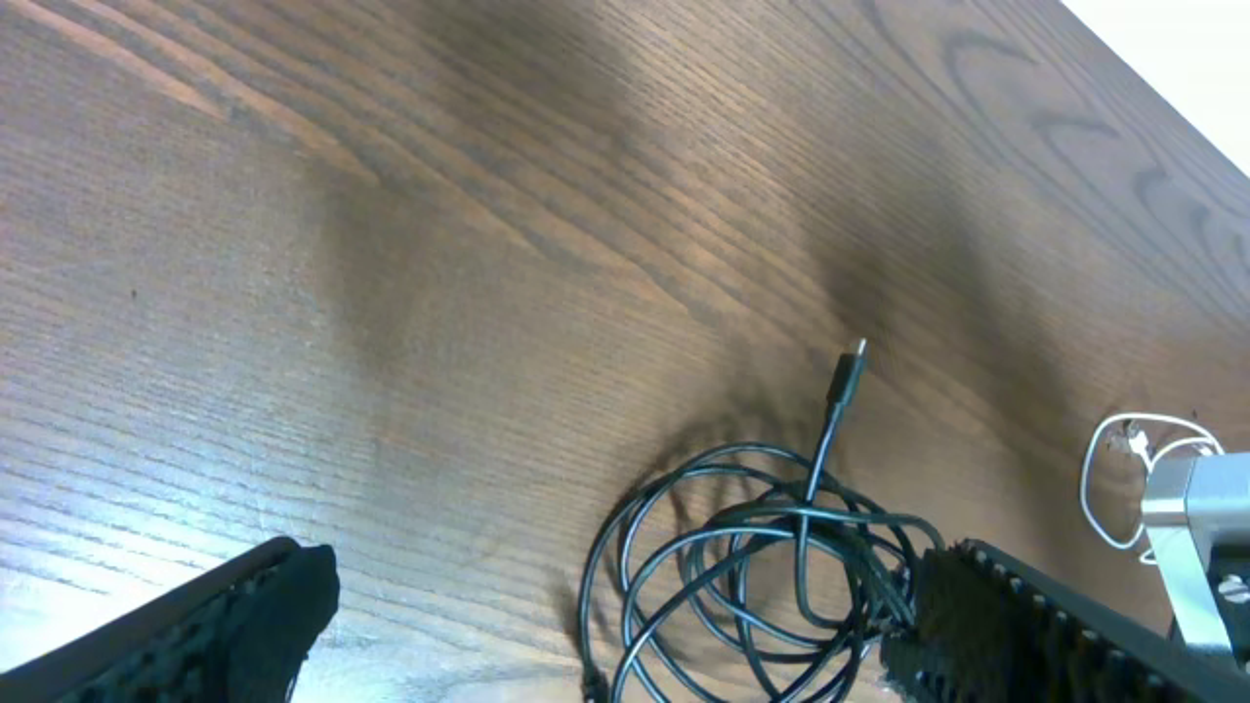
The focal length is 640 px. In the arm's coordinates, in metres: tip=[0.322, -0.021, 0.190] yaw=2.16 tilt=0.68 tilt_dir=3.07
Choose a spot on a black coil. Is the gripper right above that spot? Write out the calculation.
Black coil: pixel (874, 608)
Where the gripper would land: (418, 454)
Gap right in the picture ≈ 0.200 m
Gap up in the picture ≈ -0.073 m
Picture right, in the arm's axes = (cos(yaw), sin(yaw)) = (cos(2.16), sin(2.16)) = (-0.556, 0.831)
Picture up, in the arm's axes = (-sin(yaw), cos(yaw)) = (-0.831, -0.556)
Move = gap right * picture right + gap up * picture up = 0.200 * (-0.556, 0.831) + (-0.073) * (-0.831, -0.556) = (-0.051, 0.207) m
New position = tip + move = (0.322, -0.021) + (-0.051, 0.207) = (0.271, 0.186) m
Length of the move = sqrt((-0.051)^2 + 0.207^2) = 0.213 m
Lined up (within 0.02 m)? 0.213 >= 0.02, so no
